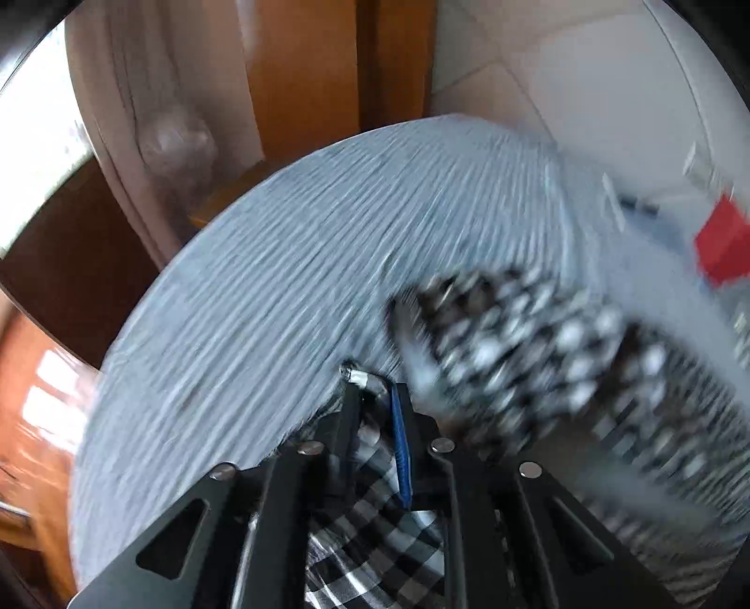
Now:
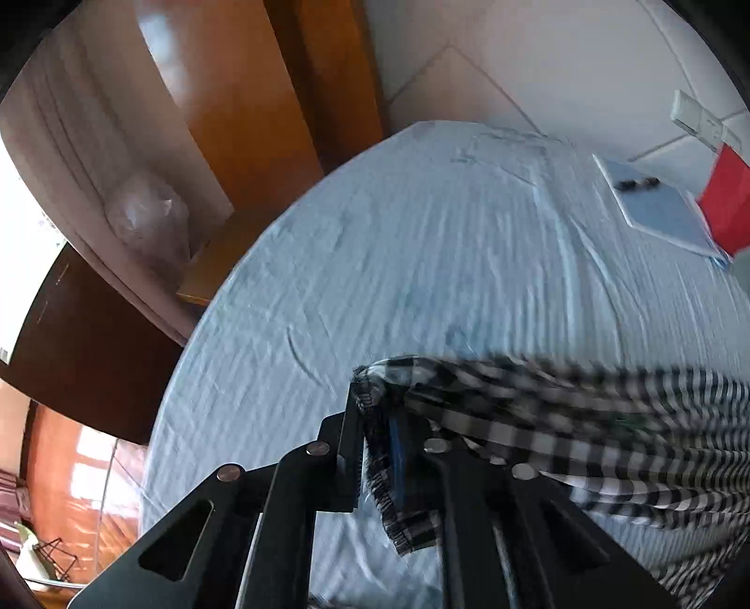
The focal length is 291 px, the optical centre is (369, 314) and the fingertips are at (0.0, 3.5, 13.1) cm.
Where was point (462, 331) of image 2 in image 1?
[472, 245]
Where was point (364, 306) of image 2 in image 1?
[392, 212]
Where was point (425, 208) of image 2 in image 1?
[452, 167]
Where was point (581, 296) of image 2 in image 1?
[574, 256]
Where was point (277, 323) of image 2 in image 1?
[311, 210]
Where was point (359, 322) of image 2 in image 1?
[386, 221]
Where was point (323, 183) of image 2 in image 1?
[367, 134]
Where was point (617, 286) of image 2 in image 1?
[606, 260]
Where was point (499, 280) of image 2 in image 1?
[508, 223]
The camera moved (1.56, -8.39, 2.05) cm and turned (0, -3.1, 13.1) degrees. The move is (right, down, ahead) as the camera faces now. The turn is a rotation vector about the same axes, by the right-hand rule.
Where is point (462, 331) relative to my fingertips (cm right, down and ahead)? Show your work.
In image 1: (472, 245)
Lens distortion: too large to triangulate
Estimated depth ≈ 18.9 cm
Right of the camera ≈ 6.3 cm
Down from the camera ≈ 1.2 cm
Offset = (right, down, depth) - fingertips = (6.3, 1.2, 18.9) - (0.0, 3.5, 13.1) = (6.3, -2.3, 5.8) cm
If I closed now, would that point be between the fingertips? no
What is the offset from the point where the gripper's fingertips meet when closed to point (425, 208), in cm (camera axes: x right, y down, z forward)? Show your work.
In image 1: (452, 167)
Lens distortion: too large to triangulate
Estimated depth ≈ 25.9 cm
Right of the camera ≈ 5.3 cm
Down from the camera ≈ -10.1 cm
Offset = (right, down, depth) - fingertips = (5.3, -10.1, 25.9) - (0.0, 3.5, 13.1) = (5.3, -13.6, 12.8) cm
If I closed now, would that point be between the fingertips? no
